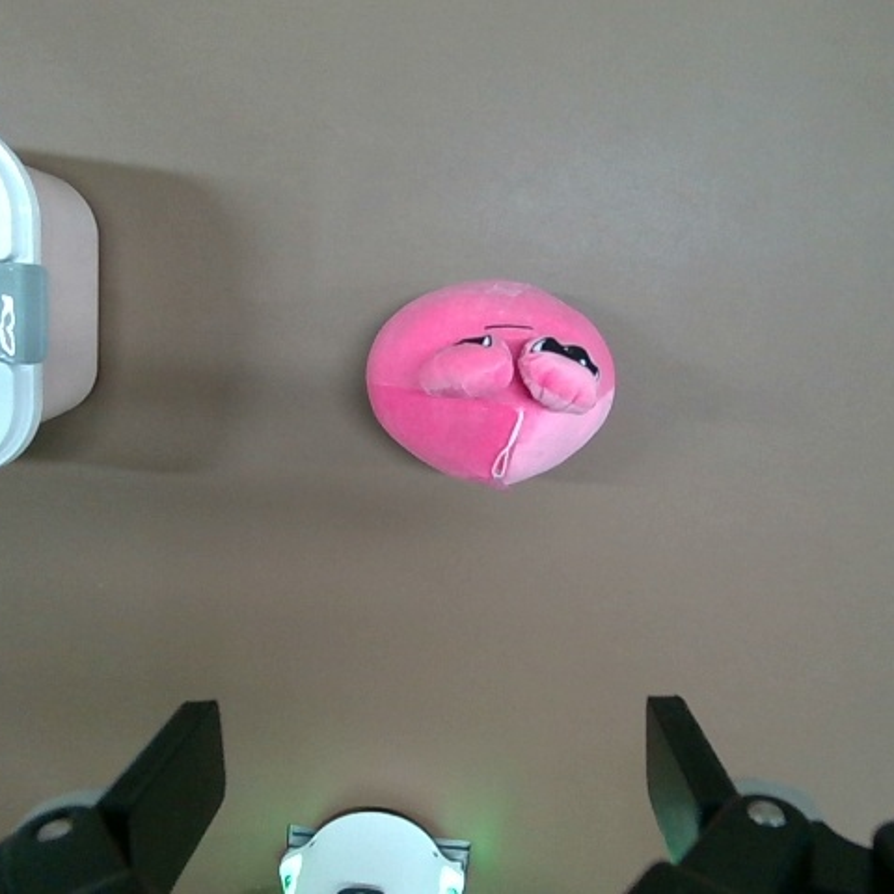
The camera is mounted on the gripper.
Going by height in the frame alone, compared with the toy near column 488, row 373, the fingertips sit lower.
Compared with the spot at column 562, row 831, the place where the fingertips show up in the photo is higher.
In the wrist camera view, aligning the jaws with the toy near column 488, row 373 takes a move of 0.7 inches right and 2.9 inches up.
